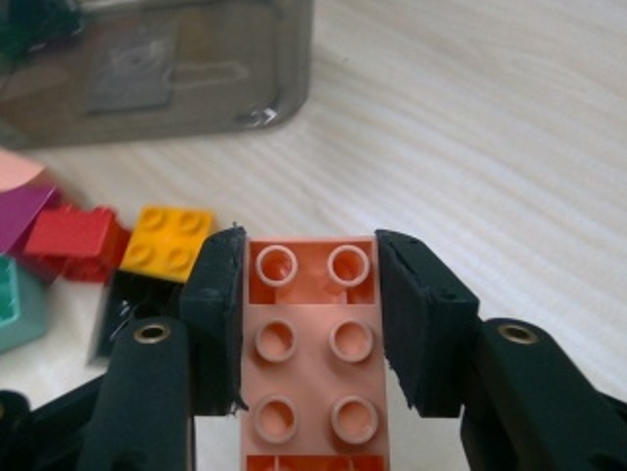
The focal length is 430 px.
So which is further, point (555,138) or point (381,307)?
The farther one is point (555,138).

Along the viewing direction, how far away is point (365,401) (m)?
I'd estimate 0.087 m.

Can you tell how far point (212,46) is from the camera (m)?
That's 0.246 m.

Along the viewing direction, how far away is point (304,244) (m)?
Its depth is about 0.099 m.

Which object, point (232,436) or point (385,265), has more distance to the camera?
I think point (232,436).

